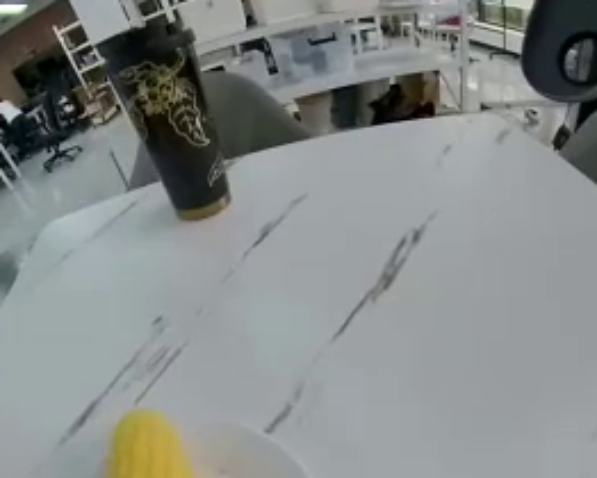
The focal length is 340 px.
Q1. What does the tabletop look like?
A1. It is a white, marble-patterned surface with dark grey veins running across it.

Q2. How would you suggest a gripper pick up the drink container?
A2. Grip it around the middle of its body and keep it upright in case there is liquid inside.

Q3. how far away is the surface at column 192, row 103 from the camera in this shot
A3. 315 millimetres

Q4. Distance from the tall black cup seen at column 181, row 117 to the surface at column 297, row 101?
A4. 2447 millimetres

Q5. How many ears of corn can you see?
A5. Just one.

